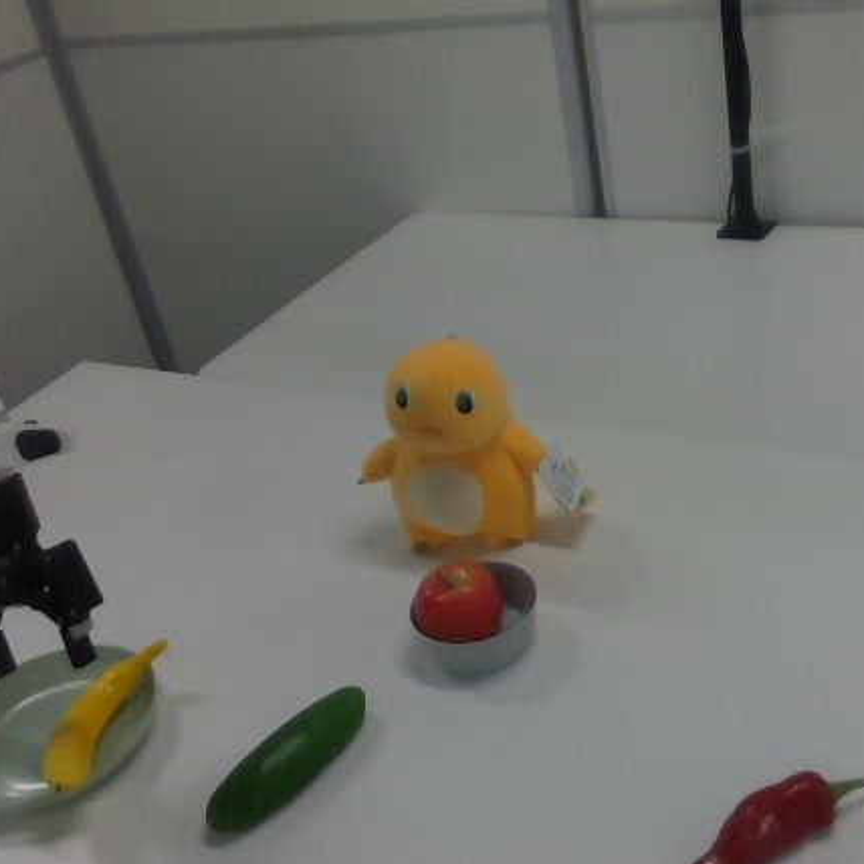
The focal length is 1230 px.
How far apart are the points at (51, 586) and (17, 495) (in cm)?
8.2
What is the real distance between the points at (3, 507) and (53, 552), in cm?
5.4
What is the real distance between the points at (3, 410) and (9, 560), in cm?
12.1
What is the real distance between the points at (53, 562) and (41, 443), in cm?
9.6
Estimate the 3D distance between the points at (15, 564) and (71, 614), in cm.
6.3
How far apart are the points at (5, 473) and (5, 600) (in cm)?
10.7
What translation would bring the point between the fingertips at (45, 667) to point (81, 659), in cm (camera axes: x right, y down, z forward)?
4.2, -1.1, -2.8
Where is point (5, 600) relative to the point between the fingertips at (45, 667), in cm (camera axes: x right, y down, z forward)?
-2.3, -5.8, -2.5
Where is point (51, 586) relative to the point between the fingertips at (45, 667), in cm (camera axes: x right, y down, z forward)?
1.2, -6.9, -1.6
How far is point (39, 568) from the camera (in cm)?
100.5
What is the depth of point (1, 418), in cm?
97.8
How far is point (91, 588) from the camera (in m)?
0.996
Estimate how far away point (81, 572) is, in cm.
99.2
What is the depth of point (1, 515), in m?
0.974
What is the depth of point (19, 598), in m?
0.993
